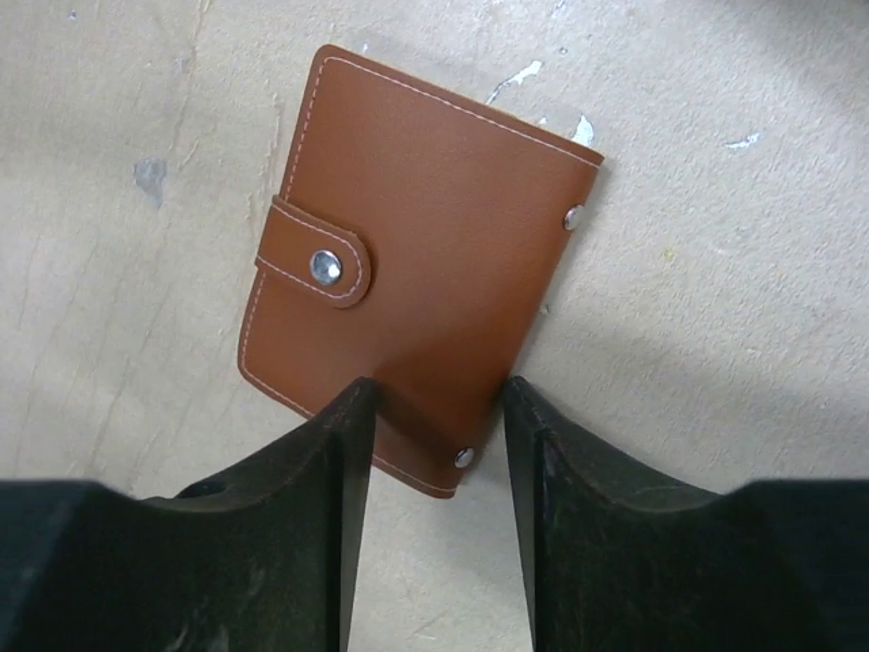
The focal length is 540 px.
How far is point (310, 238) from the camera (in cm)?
14.5
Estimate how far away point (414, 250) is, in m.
0.139
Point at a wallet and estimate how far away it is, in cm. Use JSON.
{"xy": [421, 220], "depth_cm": 13.7}
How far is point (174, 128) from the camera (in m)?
0.183
